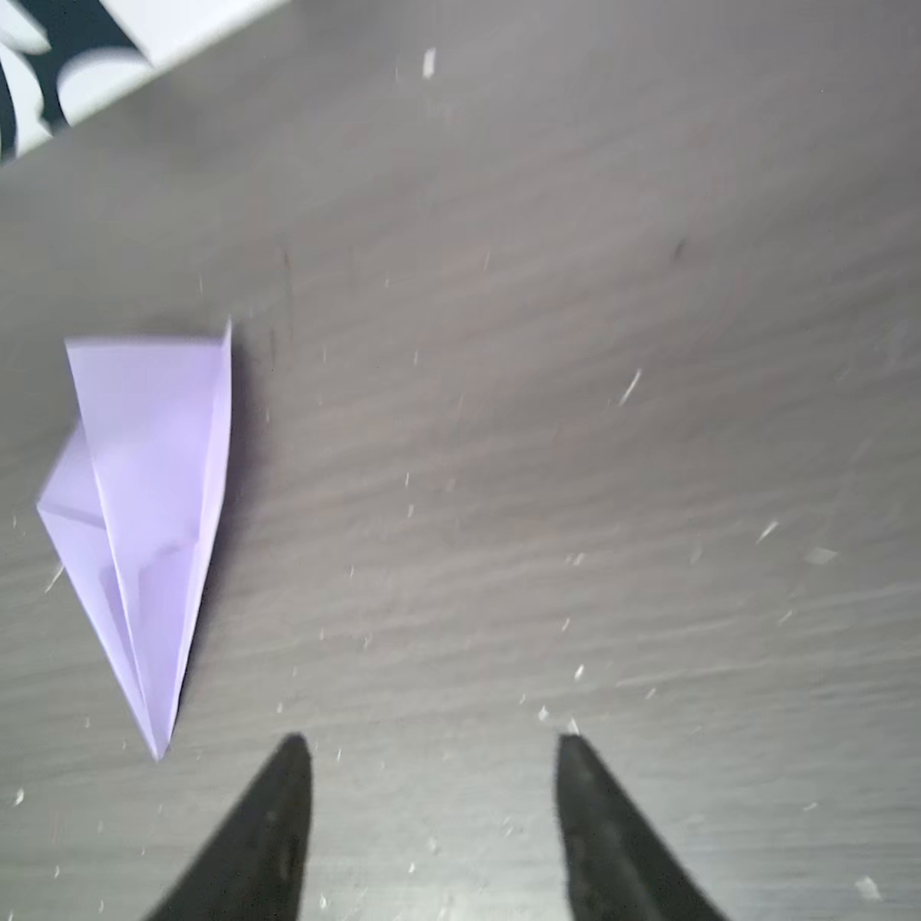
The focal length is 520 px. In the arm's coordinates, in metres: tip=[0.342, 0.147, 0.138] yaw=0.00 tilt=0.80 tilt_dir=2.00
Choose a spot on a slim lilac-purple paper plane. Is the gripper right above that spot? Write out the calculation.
Slim lilac-purple paper plane: at (136, 487)
Going straight down, the gripper lands at: (552, 670)
Offset right in the image ≈ -0.207 m
Offset up in the image ≈ 0.083 m
Image right, in the arm's axes = (cos(yaw), sin(yaw)) = (cos(0.00), sin(0.00)) = (1.000, 0.000)
Image up, in the arm's axes = (-sin(yaw), cos(yaw)) = (0.000, 1.000)
Move = offset right * image right + offset up * image up = -0.207 * (1.000, 0.000) + 0.083 * (0.000, 1.000) = (-0.207, 0.083) m
New position = tip + move = (0.342, 0.147) + (-0.207, 0.083) = (0.135, 0.230) m
Distance to move = sqrt((-0.207)^2 + 0.083^2) = 0.223 m
Lined up (within 0.02 m)? 0.223 >= 0.02, so no
